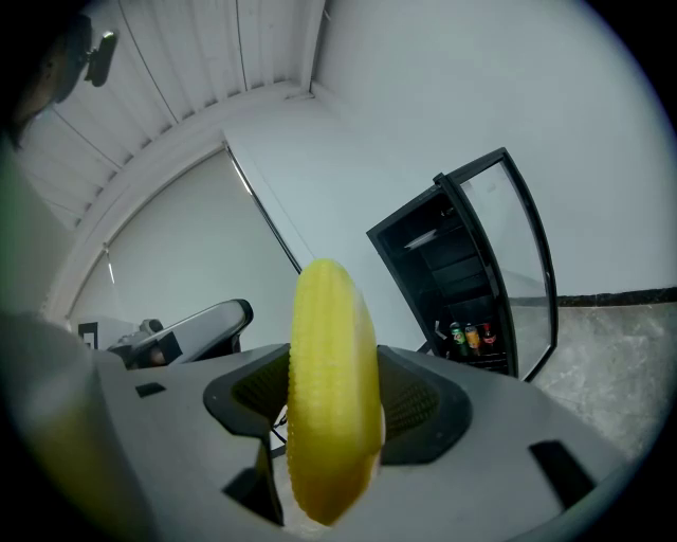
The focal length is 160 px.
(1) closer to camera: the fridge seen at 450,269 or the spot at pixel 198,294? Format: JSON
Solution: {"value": "fridge seen at 450,269"}
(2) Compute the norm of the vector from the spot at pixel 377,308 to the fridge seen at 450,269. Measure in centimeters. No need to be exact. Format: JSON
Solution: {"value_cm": 54}
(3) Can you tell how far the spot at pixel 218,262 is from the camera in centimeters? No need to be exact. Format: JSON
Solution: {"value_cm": 109}
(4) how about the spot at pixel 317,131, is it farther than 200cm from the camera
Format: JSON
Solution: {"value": false}
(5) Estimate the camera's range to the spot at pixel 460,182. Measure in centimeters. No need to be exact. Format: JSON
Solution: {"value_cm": 37}
